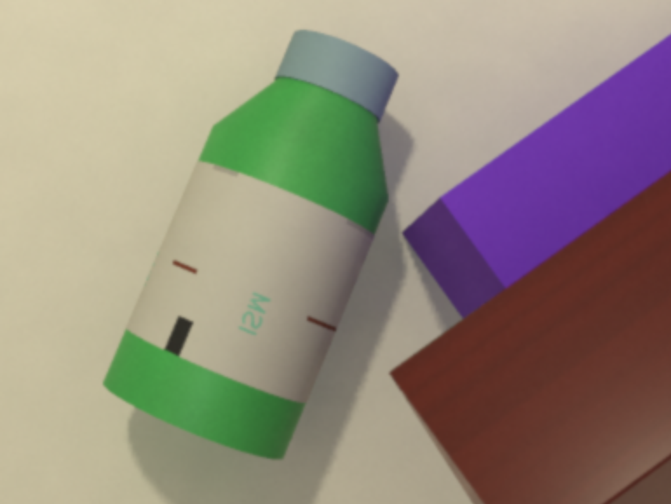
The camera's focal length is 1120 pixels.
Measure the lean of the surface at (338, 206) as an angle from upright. 56 deg
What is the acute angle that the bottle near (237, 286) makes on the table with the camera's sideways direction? 68 deg
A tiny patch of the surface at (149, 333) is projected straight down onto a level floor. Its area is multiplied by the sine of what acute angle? 47 deg
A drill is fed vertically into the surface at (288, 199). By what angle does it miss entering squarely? 6 deg
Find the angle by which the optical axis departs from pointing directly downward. 3 deg
